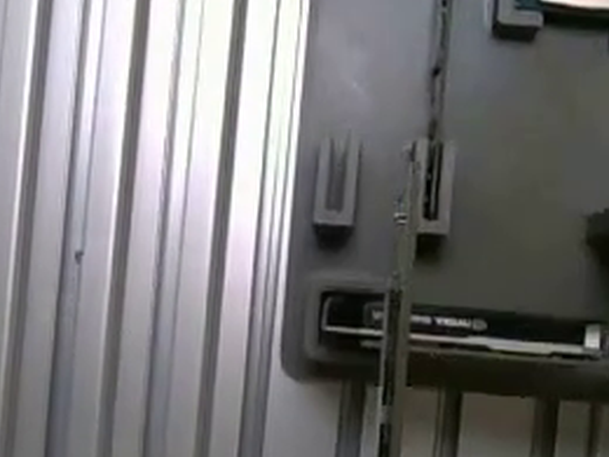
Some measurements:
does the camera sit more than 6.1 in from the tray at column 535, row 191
Yes.
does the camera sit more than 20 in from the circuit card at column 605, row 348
No.
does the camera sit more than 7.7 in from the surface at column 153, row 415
Yes.
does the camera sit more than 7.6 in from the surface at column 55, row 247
Yes.
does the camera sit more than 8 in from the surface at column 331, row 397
Yes.
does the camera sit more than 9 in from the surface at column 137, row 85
Yes.
